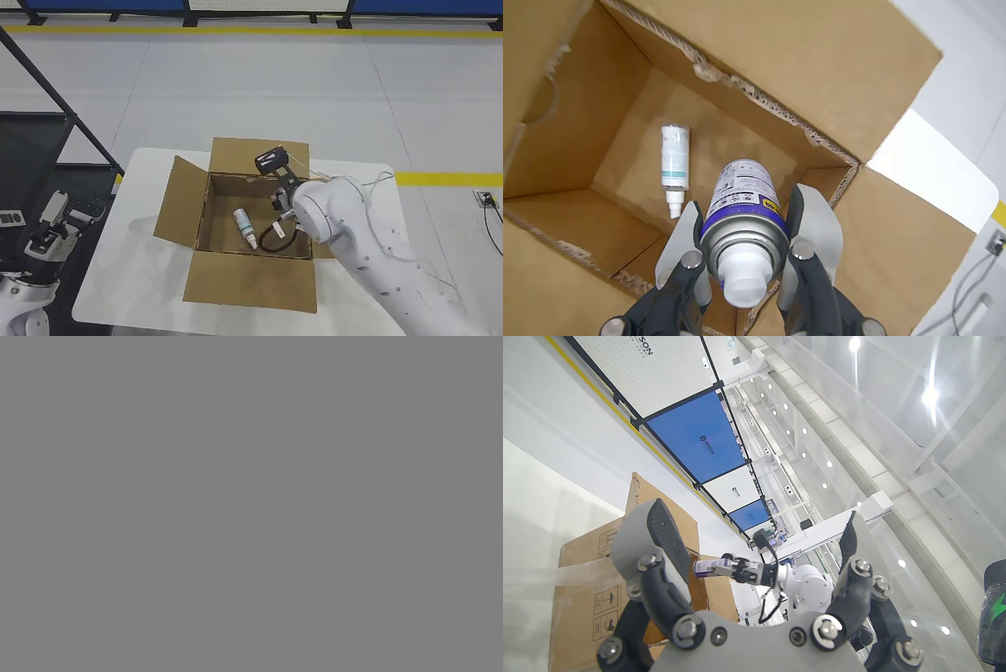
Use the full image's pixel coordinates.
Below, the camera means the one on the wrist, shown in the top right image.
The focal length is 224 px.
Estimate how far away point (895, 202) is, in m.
0.215
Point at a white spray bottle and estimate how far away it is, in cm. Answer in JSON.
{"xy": [675, 159], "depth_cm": 31.5}
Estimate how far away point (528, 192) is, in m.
0.238
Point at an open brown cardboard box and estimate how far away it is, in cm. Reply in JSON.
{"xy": [787, 41], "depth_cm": 19.1}
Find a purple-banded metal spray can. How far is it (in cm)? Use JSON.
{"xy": [741, 231], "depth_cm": 9.5}
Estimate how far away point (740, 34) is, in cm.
19.0
